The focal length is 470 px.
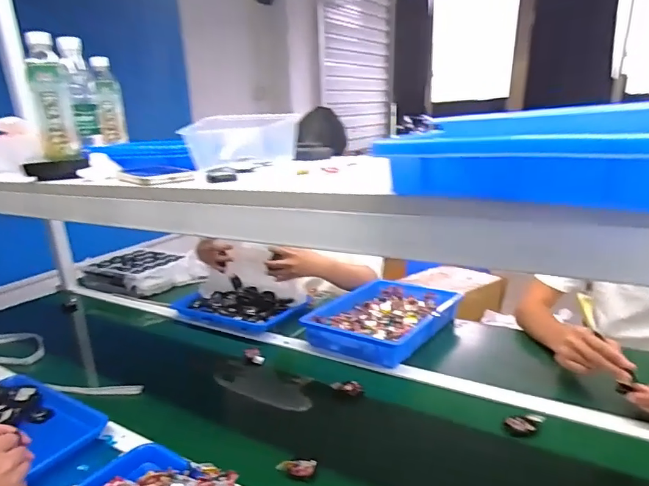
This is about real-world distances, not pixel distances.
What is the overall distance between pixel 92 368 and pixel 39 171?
1.05 metres

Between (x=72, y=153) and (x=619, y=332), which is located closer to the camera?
(x=72, y=153)

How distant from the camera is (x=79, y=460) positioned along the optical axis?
65.5 centimetres

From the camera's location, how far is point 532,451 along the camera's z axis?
2.416ft

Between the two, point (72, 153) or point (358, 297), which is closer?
point (72, 153)

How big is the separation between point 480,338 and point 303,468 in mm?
631

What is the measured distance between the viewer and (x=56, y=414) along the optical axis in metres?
0.75

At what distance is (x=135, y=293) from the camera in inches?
50.70

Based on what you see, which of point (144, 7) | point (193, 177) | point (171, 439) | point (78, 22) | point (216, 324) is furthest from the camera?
point (144, 7)

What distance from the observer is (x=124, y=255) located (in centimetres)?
151.4

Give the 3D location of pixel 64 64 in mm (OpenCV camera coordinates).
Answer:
(-441, -295, 789)

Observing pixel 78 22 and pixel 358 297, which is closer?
pixel 358 297

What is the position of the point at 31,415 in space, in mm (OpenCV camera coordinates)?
(-535, 313, 763)

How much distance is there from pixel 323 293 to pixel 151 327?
541mm

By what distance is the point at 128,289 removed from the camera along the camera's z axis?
128.3 centimetres

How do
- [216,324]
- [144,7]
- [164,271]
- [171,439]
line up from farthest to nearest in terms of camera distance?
1. [144,7]
2. [164,271]
3. [216,324]
4. [171,439]

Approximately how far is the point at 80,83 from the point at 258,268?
1.892ft

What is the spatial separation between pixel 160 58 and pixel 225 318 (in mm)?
1508

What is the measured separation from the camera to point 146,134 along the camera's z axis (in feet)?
6.88

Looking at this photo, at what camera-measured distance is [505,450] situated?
74.7cm

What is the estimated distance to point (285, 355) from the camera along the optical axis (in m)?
1.21

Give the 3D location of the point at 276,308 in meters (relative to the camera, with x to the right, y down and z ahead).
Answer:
(-0.123, 0.168, 1.133)
